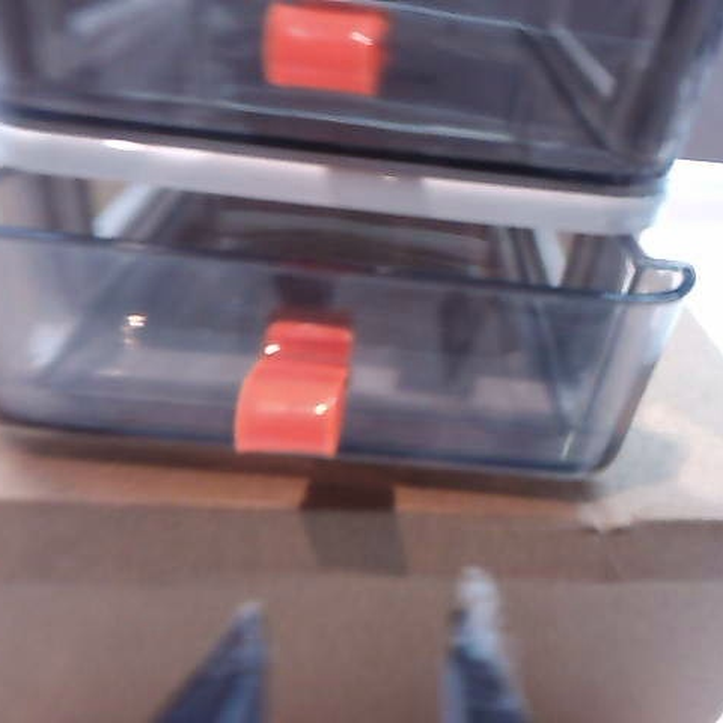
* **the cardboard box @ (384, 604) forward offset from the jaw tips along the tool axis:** 4.2 cm
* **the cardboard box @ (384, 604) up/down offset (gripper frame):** 4.1 cm down
